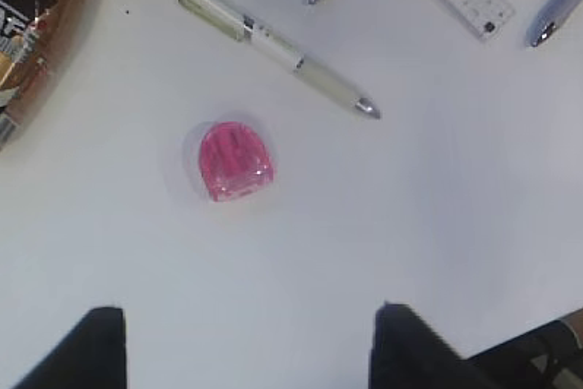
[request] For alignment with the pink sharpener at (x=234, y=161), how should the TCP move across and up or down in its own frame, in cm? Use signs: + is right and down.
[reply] (-0.4, 6.3)
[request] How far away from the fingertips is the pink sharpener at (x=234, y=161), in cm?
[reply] 26.8
